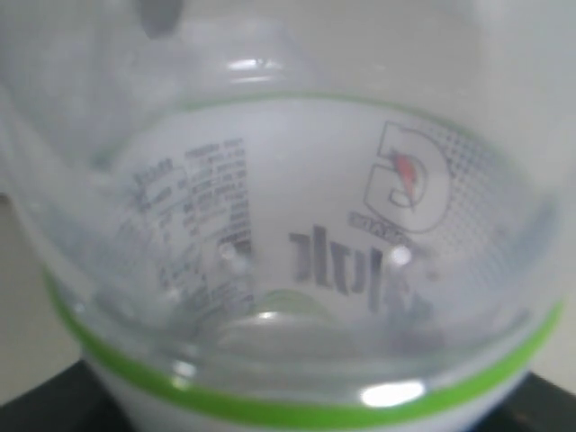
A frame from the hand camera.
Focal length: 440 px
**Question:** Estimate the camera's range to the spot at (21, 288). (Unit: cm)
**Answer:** The depth is 21.9 centimeters.

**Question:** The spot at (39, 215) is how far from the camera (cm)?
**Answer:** Looks like 24.5 centimeters.

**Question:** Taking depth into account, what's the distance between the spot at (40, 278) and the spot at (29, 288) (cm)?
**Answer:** It comes to 0.6 centimeters.

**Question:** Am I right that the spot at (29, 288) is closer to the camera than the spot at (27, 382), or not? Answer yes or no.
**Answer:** no

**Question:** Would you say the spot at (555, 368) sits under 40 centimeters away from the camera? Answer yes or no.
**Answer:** yes

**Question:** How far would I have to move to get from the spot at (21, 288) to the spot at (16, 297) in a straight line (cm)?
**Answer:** That's roughly 0.5 centimeters.

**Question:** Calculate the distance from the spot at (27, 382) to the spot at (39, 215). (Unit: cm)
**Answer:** They're about 9.2 centimeters apart.

